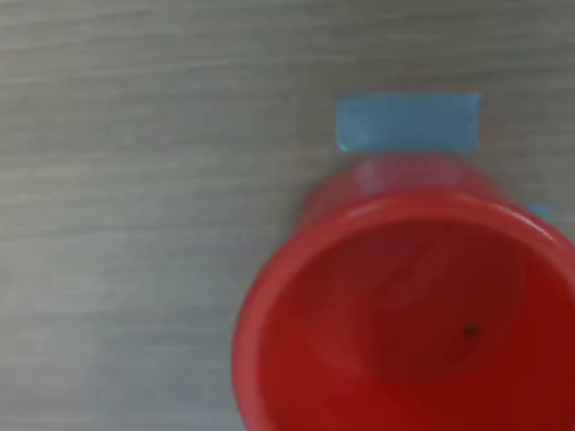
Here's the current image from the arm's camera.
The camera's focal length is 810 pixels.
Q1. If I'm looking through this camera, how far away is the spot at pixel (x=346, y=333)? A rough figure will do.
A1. 11in

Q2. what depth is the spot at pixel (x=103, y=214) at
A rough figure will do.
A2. 11in

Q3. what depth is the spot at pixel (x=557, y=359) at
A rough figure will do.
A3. 9in

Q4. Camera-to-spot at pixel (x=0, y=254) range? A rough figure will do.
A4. 11in

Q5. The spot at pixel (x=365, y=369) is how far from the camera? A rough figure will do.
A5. 11in

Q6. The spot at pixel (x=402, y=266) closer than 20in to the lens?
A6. yes

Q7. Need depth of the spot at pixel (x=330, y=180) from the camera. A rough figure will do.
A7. 10in

